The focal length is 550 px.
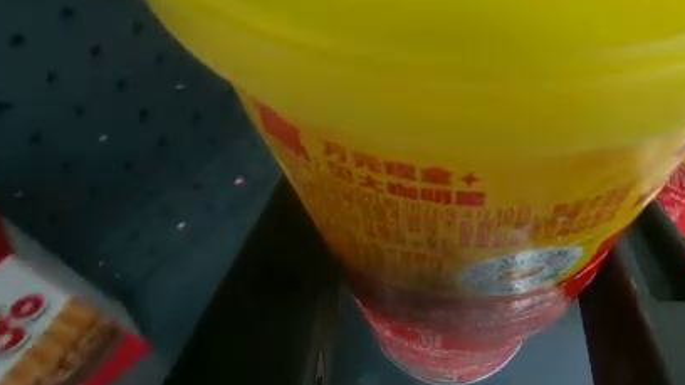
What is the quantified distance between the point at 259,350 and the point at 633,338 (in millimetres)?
48

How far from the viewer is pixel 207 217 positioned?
0.416m

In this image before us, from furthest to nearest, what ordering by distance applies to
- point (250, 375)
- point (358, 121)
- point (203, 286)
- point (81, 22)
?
point (203, 286) → point (81, 22) → point (250, 375) → point (358, 121)

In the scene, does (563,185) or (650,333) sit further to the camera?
(650,333)

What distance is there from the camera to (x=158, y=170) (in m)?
0.367

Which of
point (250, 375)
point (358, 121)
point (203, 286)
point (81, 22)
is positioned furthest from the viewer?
point (203, 286)

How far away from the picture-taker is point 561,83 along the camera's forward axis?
31 mm

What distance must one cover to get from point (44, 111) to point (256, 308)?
27.0 centimetres

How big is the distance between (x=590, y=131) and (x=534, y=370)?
327 mm

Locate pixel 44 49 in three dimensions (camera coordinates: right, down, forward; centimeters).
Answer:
(-14.2, -6.9, 28.4)

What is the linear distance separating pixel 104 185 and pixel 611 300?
0.323m

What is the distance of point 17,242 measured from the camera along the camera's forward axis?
294 mm

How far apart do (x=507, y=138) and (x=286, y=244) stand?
0.057 meters

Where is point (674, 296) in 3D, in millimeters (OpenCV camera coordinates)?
(46, 15, 74)

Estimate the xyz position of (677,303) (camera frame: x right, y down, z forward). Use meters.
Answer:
(0.044, 0.015, 0.071)

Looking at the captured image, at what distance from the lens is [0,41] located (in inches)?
10.64

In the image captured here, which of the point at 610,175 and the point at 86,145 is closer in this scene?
the point at 610,175

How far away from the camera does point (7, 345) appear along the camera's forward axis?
29.9cm

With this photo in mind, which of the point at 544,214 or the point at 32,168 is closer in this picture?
the point at 544,214

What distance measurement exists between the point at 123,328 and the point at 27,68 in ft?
0.518

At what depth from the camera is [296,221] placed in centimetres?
9.1

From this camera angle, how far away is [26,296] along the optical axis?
290 millimetres

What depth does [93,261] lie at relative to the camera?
1.224 feet
